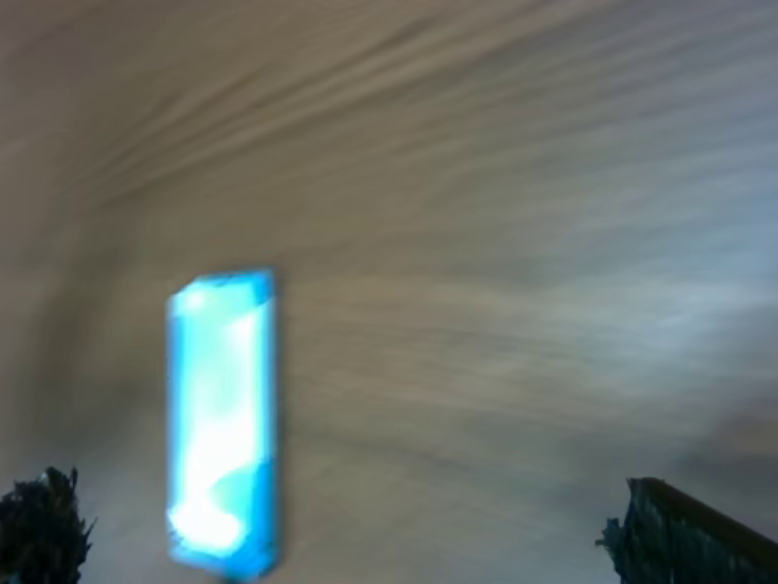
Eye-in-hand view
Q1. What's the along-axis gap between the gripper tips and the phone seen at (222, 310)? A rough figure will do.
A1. ~21 cm

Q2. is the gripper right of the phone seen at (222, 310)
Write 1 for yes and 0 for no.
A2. 1

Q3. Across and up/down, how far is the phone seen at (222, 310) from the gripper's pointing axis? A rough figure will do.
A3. left 8 cm / down 6 cm

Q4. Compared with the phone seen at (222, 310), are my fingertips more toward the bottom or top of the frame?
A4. bottom

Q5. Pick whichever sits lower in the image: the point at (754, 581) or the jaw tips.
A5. the point at (754, 581)

